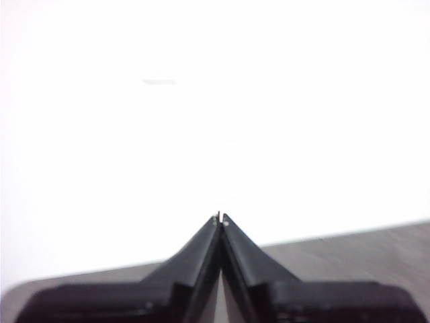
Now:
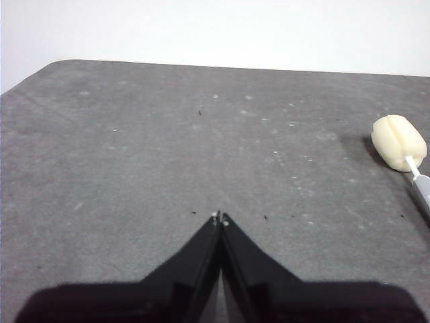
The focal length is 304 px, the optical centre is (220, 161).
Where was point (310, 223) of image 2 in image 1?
out of view
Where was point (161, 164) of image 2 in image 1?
out of view
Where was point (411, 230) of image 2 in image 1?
out of view
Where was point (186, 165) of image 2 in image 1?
out of view
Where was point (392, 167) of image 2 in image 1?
out of view
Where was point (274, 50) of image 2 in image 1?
hidden
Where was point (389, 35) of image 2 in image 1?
[291, 211]
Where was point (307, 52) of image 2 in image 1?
hidden
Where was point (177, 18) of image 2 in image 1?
[116, 230]
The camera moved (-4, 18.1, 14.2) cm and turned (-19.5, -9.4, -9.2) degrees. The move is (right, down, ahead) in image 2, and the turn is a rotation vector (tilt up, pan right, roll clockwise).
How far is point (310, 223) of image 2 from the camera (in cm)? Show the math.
In image 1: out of view, so can't triangulate
Depth ≈ 30.2 cm
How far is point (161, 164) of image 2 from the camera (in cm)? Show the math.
In image 1: out of view, so can't triangulate
Depth ≈ 37.1 cm
